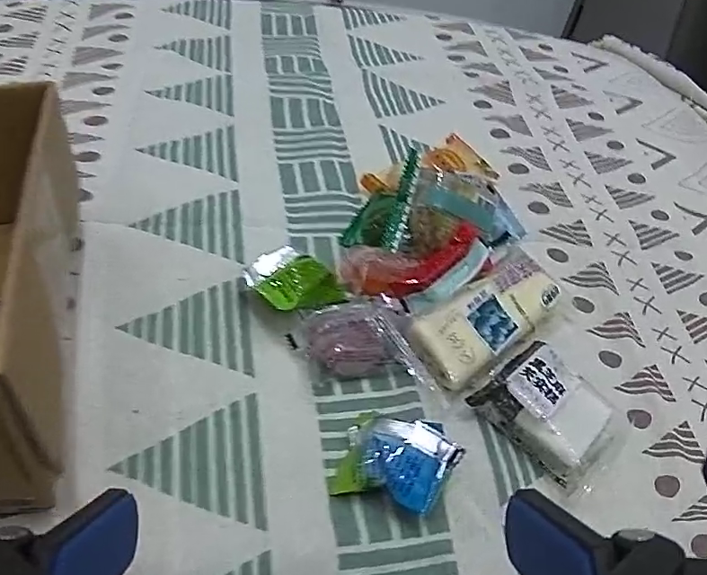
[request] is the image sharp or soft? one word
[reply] Soft
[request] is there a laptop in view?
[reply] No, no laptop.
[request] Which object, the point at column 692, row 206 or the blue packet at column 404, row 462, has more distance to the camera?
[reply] The point at column 692, row 206
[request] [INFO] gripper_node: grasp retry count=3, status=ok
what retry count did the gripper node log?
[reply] It logged a grasp retry count of 3.
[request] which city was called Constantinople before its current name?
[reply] Istanbul was formerly called Constantinople.
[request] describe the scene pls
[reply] A pile of small wrapped snacks sits on a patterned cloth beside a cardboard box, with two gripper fingers at the bottom edge.
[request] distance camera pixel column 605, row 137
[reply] 23in
